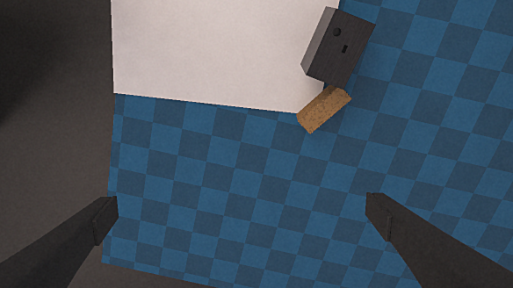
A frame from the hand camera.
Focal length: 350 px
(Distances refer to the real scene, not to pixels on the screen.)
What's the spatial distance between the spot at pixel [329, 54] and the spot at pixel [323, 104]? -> 8.1 cm.
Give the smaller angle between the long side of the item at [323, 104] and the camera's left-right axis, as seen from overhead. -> 44°.
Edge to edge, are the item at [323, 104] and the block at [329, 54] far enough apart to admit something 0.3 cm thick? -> Yes.
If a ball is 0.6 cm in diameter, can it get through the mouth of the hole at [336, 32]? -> Yes.
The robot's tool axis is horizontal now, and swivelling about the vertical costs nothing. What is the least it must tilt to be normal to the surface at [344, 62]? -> 90°.
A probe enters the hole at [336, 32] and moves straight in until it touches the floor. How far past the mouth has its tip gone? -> 1.2 cm.
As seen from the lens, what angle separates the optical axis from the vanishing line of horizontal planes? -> 67°.
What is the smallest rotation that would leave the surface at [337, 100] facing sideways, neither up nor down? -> 90°.
